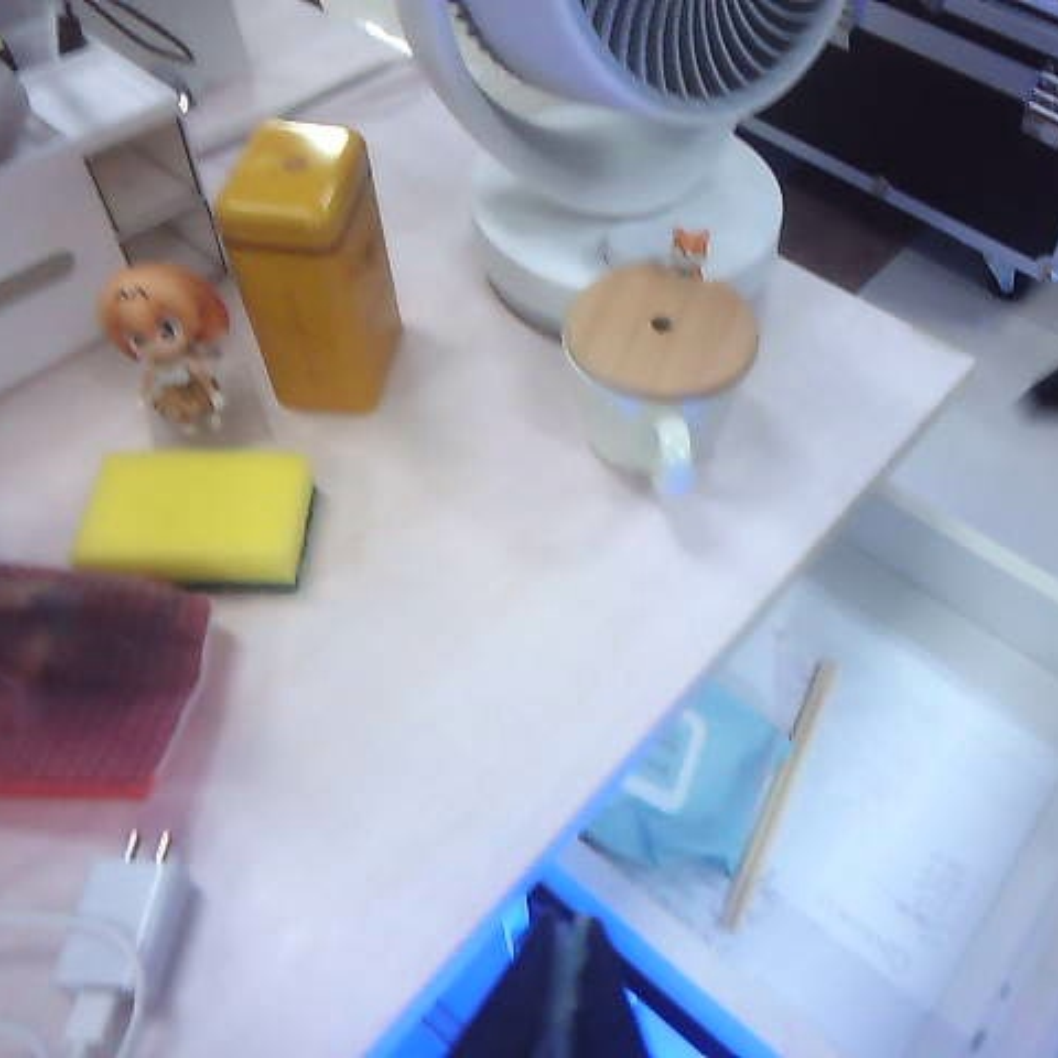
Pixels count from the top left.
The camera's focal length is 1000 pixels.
In standard image coordinates, is the x value of the figurine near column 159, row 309 less than half the image width?
Answer: yes
Suppose the picture is rotated 270 degrees clockwise. Is the figurine then in the bottom or top half?
Answer: bottom
